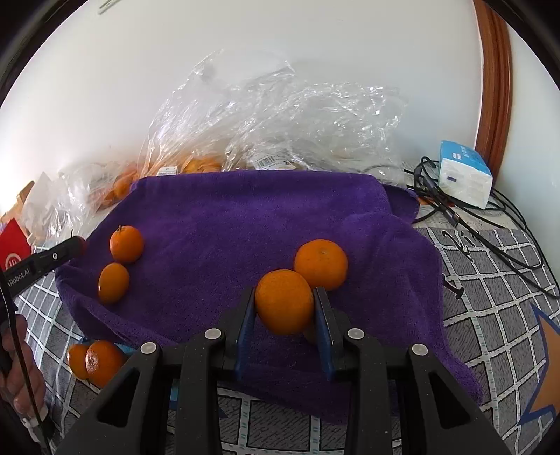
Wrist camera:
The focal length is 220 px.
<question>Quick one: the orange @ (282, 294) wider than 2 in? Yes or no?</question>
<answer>No.</answer>
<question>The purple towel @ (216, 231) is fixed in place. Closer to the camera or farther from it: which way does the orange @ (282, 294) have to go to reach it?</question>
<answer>Farther.</answer>
